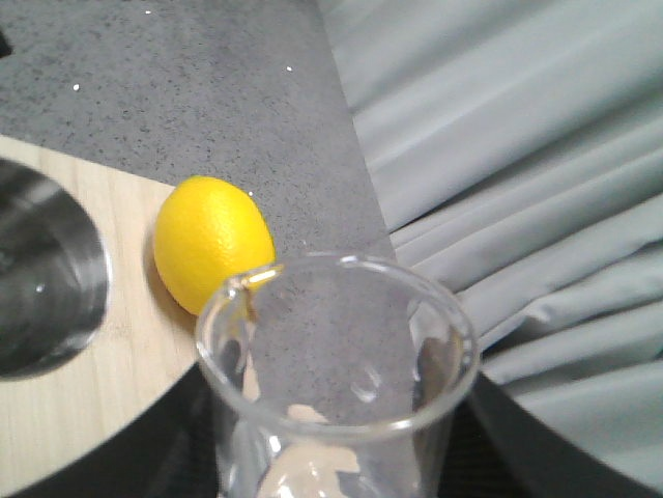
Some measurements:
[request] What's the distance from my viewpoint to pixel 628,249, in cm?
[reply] roughly 48.2 centimeters
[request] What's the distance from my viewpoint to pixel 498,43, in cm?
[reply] roughly 66.0 centimeters
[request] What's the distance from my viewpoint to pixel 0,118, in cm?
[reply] roughly 28.2 centimeters
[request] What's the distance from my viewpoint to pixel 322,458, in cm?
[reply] roughly 8.1 centimeters
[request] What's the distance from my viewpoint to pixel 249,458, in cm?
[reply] roughly 9.0 centimeters
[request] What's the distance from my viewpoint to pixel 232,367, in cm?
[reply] roughly 10.3 centimeters
